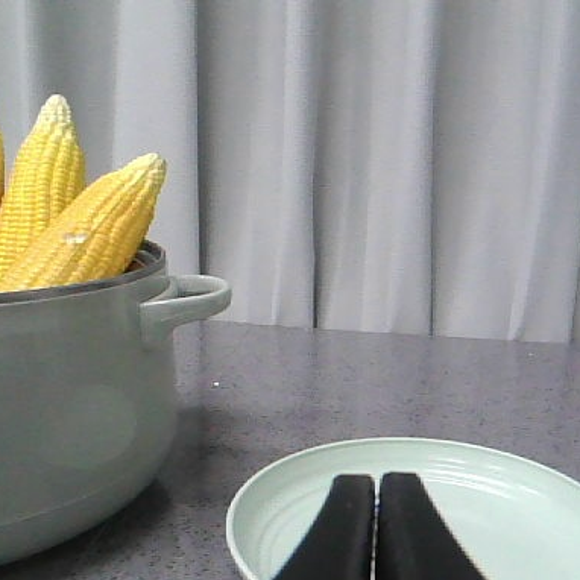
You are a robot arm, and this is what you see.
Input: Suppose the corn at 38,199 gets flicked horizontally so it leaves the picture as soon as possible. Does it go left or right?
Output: Left.
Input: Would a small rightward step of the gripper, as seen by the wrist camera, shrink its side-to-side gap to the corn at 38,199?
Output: No.
